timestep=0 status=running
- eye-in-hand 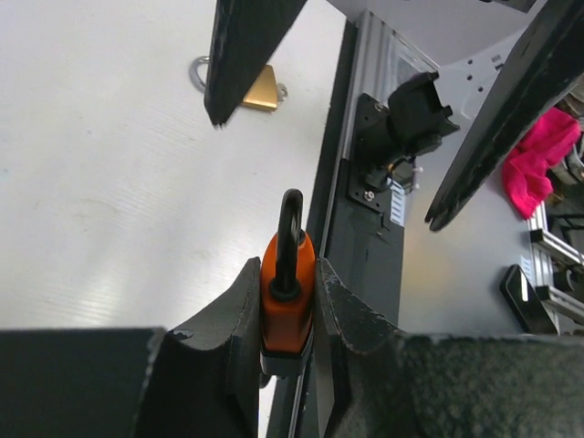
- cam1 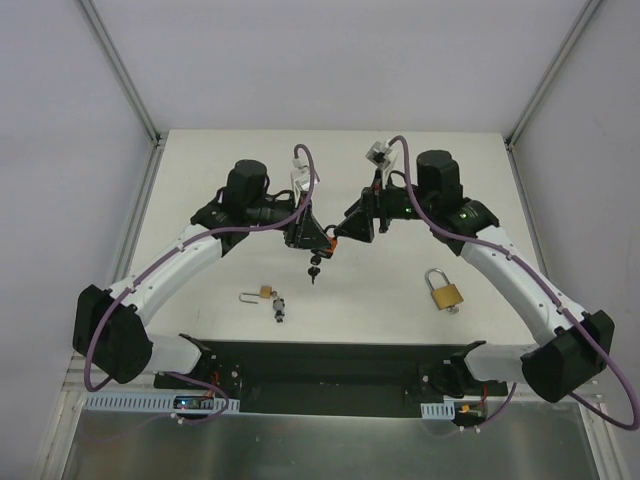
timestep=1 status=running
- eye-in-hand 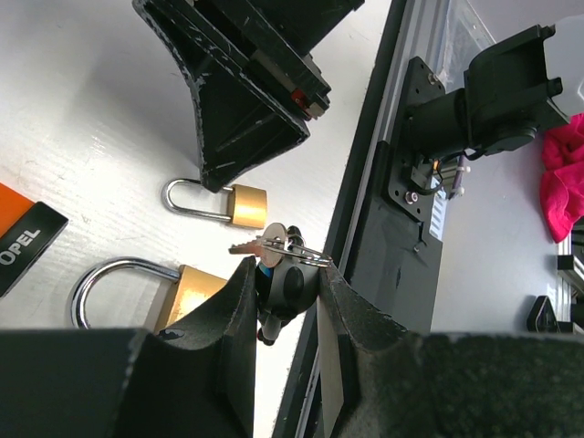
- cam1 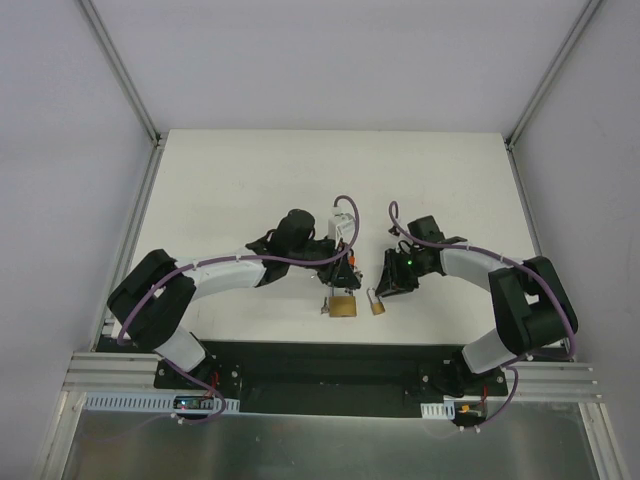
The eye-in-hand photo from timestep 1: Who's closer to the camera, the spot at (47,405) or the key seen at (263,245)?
It's the spot at (47,405).
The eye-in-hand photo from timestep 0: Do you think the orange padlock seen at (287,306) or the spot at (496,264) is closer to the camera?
The orange padlock seen at (287,306) sits closer.
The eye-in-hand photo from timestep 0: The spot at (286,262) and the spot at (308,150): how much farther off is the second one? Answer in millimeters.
By about 380 millimeters.
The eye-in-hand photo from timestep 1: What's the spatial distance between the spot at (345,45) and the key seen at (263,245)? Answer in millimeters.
307 millimeters
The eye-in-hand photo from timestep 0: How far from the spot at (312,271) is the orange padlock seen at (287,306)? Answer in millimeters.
Best guess: 20 millimeters.
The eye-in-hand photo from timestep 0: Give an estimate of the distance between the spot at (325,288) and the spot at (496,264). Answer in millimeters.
About 675 millimeters, straight-line.
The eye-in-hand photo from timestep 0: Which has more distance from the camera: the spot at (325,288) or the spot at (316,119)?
That would be the spot at (316,119).
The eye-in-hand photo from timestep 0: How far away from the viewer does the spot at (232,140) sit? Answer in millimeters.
Around 431 millimeters.
